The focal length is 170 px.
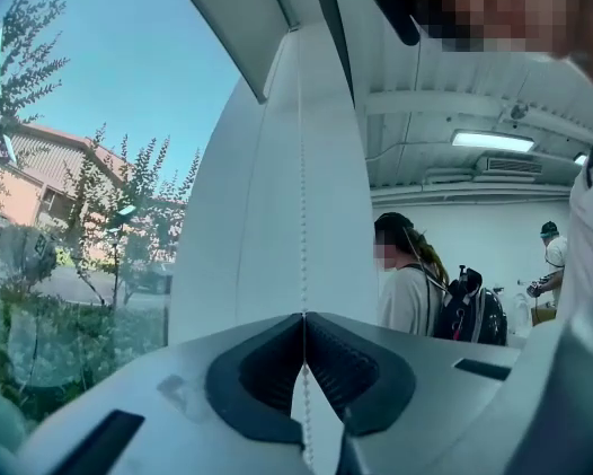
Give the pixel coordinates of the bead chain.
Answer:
[302, 204]

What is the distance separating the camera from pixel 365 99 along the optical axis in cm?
105.1

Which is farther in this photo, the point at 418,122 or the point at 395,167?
the point at 395,167

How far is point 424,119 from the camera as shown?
4.042 ft

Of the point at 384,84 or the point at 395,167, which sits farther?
the point at 395,167

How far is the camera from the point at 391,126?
143.4 cm

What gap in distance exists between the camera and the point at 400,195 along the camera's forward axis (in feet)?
7.021

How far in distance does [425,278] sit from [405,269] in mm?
73

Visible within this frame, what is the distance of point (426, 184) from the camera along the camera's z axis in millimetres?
1876

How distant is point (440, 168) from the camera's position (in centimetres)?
183.3

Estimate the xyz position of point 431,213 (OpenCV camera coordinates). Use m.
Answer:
(2.032, -0.340, 2.148)

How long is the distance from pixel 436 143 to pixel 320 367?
2.387 meters

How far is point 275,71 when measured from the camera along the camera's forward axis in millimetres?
411

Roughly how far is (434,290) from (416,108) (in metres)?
1.521

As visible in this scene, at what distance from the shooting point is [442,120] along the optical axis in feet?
3.836

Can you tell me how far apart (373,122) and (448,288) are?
5.531ft

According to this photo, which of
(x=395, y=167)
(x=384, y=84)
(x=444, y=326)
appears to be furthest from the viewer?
(x=395, y=167)

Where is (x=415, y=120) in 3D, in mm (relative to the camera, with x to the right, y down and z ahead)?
(1202, -1174, 1279)
